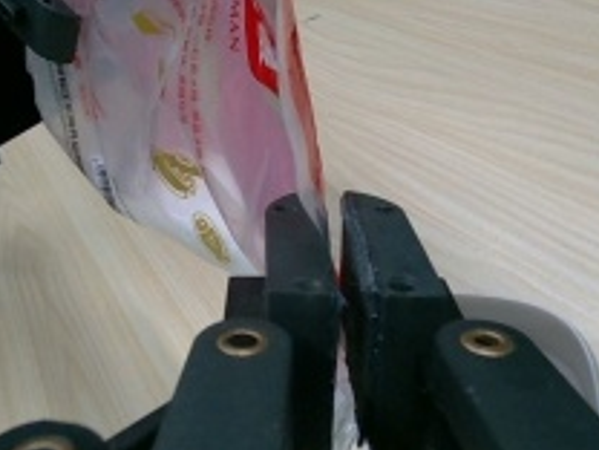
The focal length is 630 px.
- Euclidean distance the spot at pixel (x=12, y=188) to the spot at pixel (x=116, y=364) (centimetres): 24.7
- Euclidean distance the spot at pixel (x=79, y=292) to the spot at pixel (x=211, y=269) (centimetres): 9.0
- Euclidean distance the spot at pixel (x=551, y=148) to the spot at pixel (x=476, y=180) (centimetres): 4.5
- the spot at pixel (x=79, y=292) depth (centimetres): 38.7
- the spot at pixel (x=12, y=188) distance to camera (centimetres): 50.9
